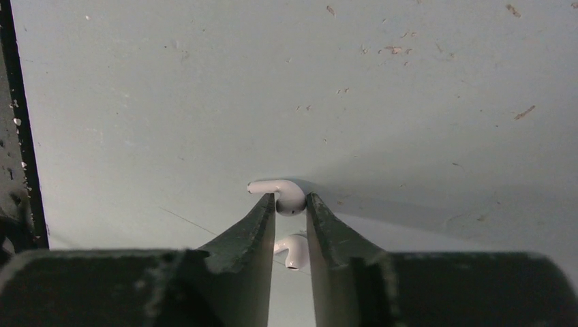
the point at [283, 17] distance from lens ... 11.9 centimeters
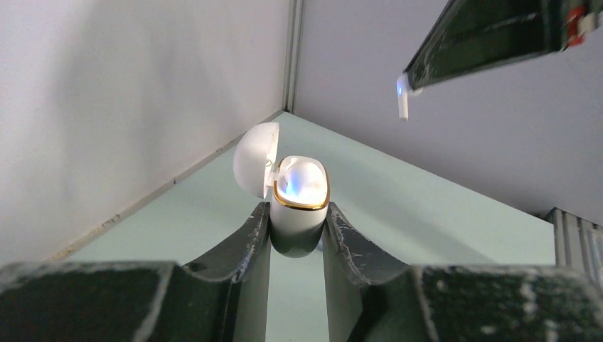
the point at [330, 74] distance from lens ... 82.0 centimeters
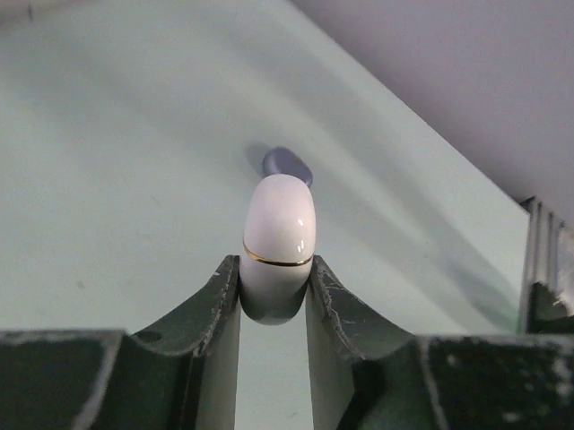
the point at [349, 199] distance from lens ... 50.5 centimeters
